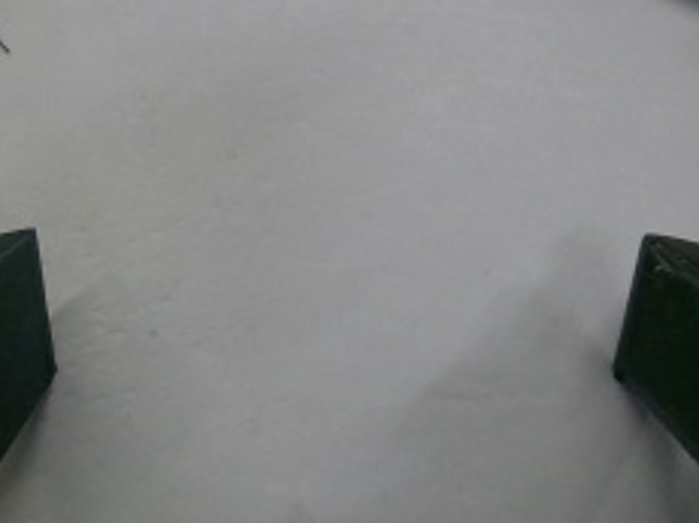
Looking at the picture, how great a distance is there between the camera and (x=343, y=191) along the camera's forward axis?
0.113 m

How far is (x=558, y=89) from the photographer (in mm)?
129

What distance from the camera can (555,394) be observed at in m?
0.100

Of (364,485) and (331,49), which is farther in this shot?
(331,49)

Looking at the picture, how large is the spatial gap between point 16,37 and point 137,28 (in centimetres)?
2.3

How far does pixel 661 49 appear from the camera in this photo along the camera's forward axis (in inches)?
5.35

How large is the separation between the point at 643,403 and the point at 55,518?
8.6cm

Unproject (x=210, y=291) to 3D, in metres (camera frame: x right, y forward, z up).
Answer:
(-0.022, 0.103, -0.005)

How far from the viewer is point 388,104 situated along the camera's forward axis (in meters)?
0.123

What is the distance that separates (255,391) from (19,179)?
0.182 feet

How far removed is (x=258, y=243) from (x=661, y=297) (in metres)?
0.059

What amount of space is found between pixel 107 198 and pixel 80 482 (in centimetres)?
4.7

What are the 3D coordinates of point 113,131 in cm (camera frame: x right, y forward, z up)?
(-4.2, 11.5, 2.3)

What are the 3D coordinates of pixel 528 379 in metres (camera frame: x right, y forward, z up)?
(0.027, 0.101, -0.018)

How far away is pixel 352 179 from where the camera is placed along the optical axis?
0.377ft

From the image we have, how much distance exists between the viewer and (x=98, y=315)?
9.9 cm

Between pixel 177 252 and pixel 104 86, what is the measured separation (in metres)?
0.038

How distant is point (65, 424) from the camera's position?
0.298 feet

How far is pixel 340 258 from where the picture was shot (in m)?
0.108

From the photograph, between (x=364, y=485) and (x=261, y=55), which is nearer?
(x=364, y=485)

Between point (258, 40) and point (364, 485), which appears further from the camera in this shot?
point (258, 40)
